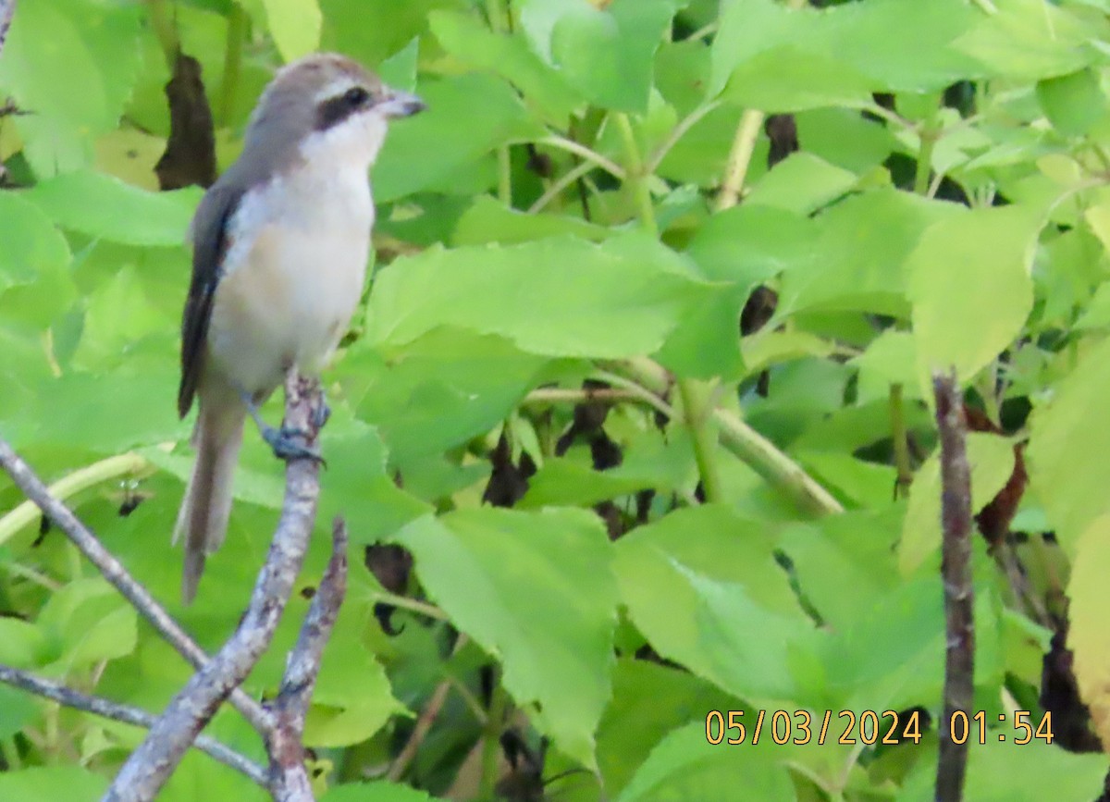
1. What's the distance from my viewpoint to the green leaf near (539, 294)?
69.8 centimetres.
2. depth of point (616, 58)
73.1 centimetres.
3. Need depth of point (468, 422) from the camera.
73.2 centimetres.
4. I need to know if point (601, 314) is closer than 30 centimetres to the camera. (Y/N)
N.
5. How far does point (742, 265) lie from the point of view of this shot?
74.0 centimetres.
